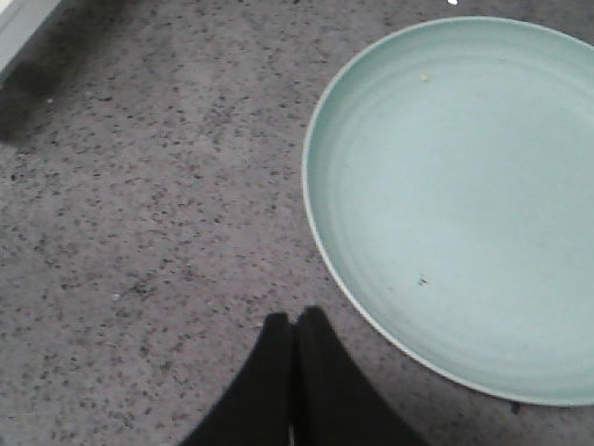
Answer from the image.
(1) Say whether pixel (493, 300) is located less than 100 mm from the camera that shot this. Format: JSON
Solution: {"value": false}
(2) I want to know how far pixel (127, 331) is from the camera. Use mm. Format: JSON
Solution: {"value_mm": 240}
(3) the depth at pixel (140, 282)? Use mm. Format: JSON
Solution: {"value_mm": 250}
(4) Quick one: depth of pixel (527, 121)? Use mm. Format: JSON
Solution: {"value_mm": 303}
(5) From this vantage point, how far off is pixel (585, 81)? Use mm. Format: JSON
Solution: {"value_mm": 304}
